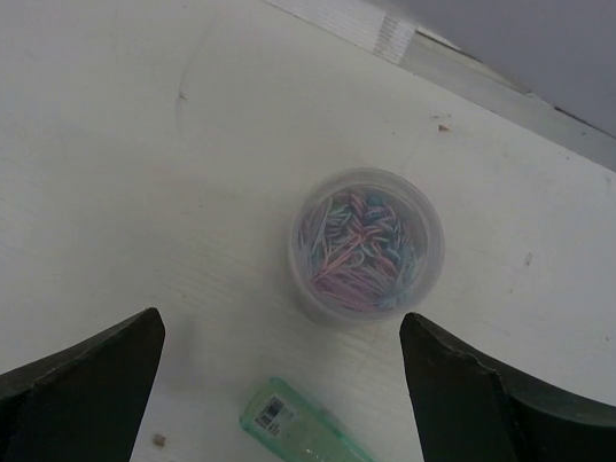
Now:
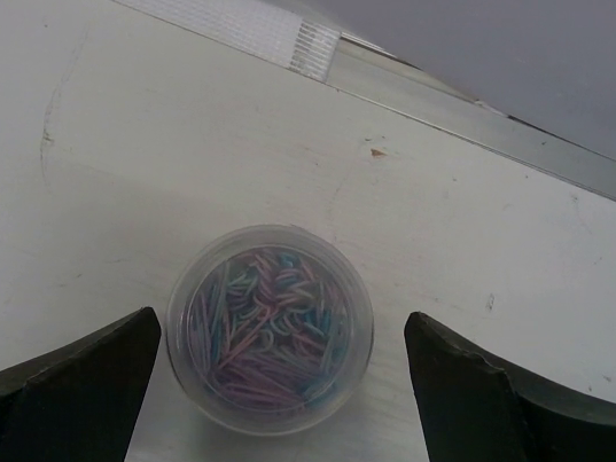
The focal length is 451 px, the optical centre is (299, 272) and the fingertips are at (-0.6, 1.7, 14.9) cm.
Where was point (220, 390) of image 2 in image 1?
[318, 294]
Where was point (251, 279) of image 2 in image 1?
[346, 213]
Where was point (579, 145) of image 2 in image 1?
out of view
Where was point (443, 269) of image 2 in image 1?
[490, 229]
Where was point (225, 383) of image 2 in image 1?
[321, 291]
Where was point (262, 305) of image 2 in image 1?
[353, 233]
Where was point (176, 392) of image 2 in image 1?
[278, 295]
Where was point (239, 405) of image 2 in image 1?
[332, 306]
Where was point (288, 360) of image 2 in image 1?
[372, 275]
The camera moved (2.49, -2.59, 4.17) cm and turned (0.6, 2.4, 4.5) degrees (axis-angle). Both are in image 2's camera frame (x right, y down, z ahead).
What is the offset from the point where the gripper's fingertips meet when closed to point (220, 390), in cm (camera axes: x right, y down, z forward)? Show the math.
Same point in image 1: (318, 294)
Lens distortion: small
With the camera's turn undone = (318, 294) rotated by (-0.6, -2.4, -4.5) degrees = (301, 298)
Parallax in y = 298 - 390 = -92 px
Pixels from centre = 298 - 272 = 26 px
Depth = (focal length × move down - pixels from centre × move ahead) / parallax = (451 × (-2.59) - 26 × 4.17) / (-92) = (-1168.09 - 108.42) / (-92) = -1276.51 / (-92) = 13.9 cm
Right of the camera = (x - centre x) × depth / focal length = (220 - 299) × 13.9 / 451 = -2.4 cm
Down from the camera = (y - centre y) × depth / focal length = (390 - 272) × 13.9 / 451 = 3.6 cm
Offset = (right, down, depth) - fingertips = (-2.4, 3.6, 13.9) - (-0.6, 1.7, 14.9) = (-1.8, 1.9, -1.0) cm
Would closing now pinch that exact spot? yes
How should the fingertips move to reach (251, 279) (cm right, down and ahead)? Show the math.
Same point in image 1: (346, 213)
Lens distortion: small
With the camera's turn undone = (346, 213) rotated by (-0.6, -2.4, -4.5) degrees = (322, 215)
Parallax in x = 322 - 251 = 71 px
Pixels from centre = 322 - 299 = 23 px
Depth = (focal length × move right - pixels from centre × move ahead) / parallax = (451 × 2.49 - 23 × 4.17) / 71 = (1122.99 - 95.91) / 71 = 1027.08 / 71 = 14.5 cm
Right of the camera = (x - centre x) × depth / focal length = (251 - 299) × 14.5 / 451 = -1.5 cm
Down from the camera = (y - centre y) × depth / focal length = (279 - 272) × 14.5 / 451 = 0.2 cm
Offset = (right, down, depth) - fingertips = (-1.5, 0.2, 14.5) - (-0.6, 1.7, 14.9) = (-0.9, -1.5, -0.4) cm
Would closing now pinch that exact spot? maybe
